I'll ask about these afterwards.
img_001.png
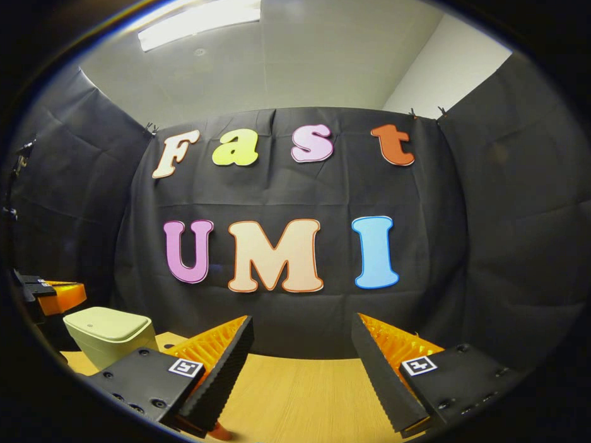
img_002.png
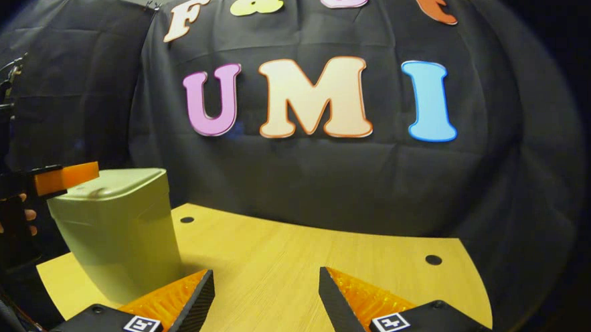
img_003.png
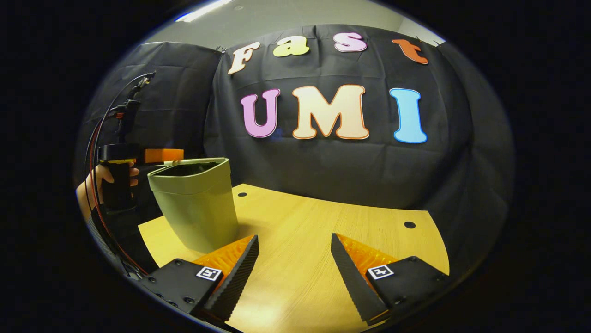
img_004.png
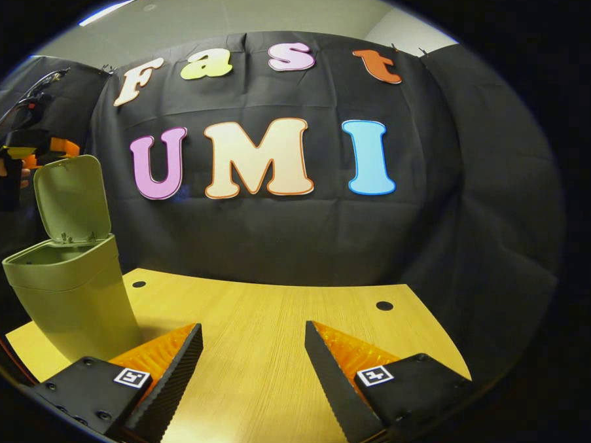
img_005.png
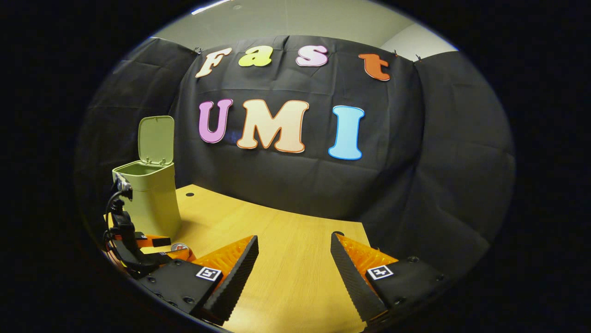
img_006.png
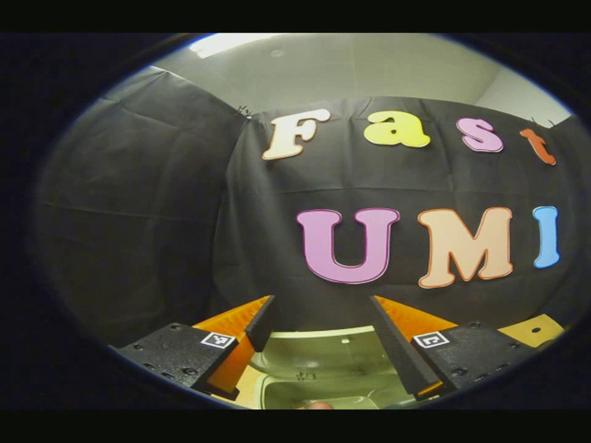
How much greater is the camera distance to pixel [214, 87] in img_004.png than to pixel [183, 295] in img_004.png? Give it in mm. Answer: 86 millimeters
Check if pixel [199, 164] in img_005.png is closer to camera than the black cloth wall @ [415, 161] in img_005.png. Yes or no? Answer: No
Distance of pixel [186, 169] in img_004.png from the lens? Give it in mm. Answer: 686 millimeters
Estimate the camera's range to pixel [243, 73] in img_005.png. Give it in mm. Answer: 675 millimeters
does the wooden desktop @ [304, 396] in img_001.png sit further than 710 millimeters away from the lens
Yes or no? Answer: No
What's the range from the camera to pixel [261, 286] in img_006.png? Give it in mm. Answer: 686 millimeters
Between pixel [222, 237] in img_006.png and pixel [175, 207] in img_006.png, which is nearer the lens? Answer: Pixel [175, 207] in img_006.png
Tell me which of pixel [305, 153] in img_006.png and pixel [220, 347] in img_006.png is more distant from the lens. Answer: Pixel [305, 153] in img_006.png
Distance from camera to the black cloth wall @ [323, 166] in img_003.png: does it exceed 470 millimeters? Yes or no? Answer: Yes
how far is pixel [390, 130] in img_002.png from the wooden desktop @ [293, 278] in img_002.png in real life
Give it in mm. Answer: 527 millimeters
